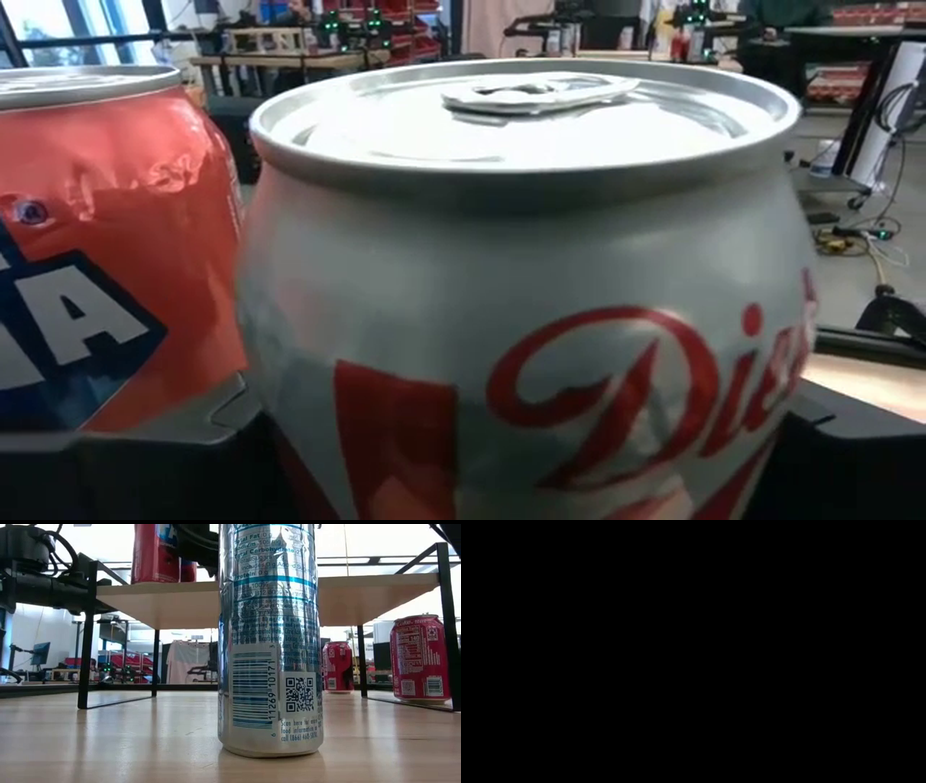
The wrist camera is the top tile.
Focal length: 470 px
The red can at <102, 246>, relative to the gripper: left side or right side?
left
